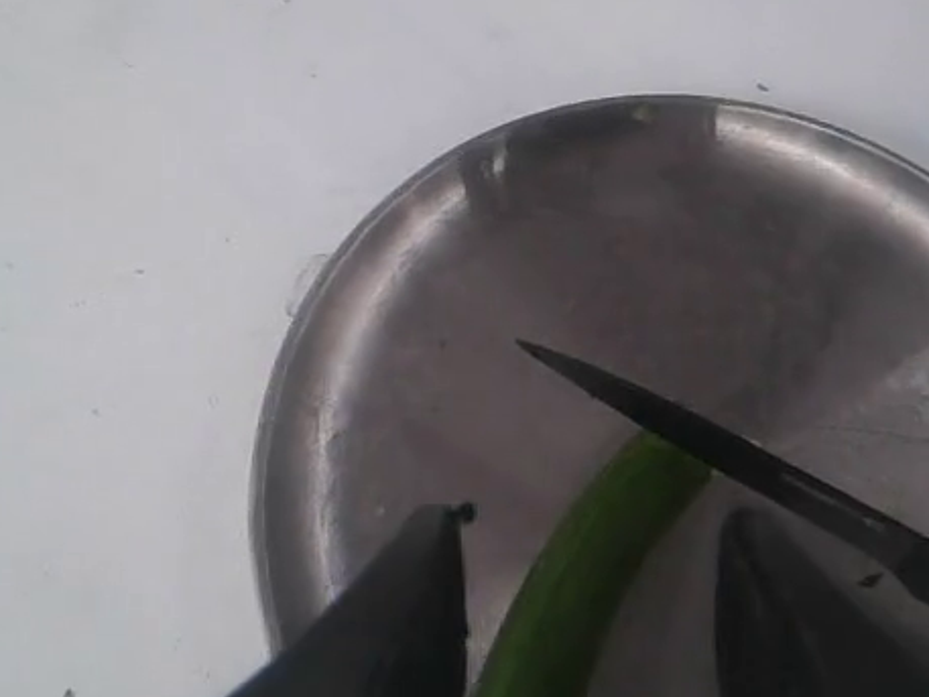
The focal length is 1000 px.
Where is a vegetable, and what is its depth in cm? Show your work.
Position in the image: (531, 691)
Edges: (511, 609), (599, 653)
Size in pixels = sqrt((599 - 511)**2 + (653 - 609)**2) = 98 px
Actual size ~ 2.6 cm
Distance from the camera = focal length * actual size / size in pixels = 1000 * 2.6 / 98 = 26.5 cm
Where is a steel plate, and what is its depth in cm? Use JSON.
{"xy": [742, 257], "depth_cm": 33.8}
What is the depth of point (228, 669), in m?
0.256
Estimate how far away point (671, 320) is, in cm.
32.1
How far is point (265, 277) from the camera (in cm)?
31.7
